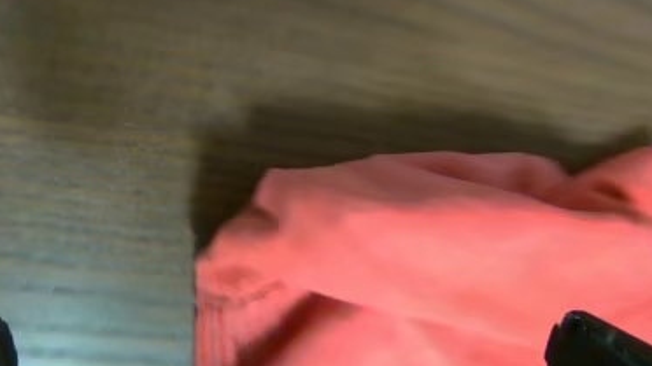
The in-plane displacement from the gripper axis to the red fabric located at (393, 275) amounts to 3.7 centimetres to the right and 5.0 centimetres down.
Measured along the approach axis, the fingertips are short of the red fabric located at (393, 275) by 7.9 centimetres.
